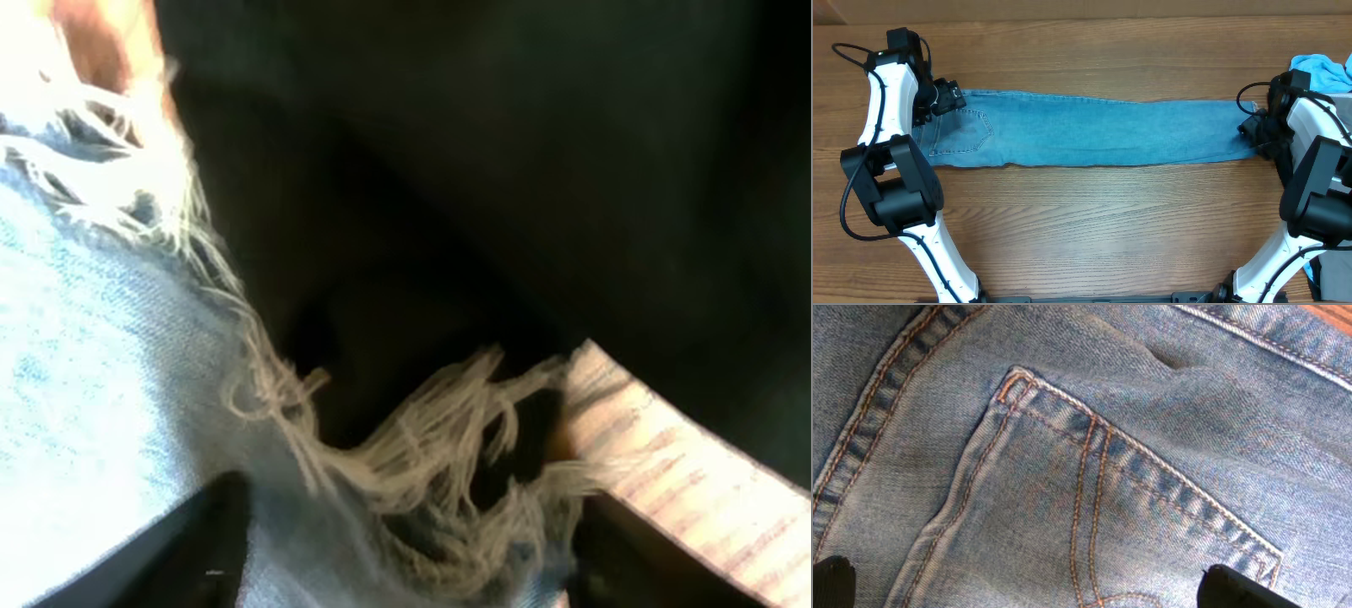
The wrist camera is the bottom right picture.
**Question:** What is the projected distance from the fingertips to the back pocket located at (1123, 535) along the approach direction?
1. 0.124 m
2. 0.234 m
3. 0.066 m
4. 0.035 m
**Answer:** 4.

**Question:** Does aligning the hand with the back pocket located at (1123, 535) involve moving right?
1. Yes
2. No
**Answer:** 1.

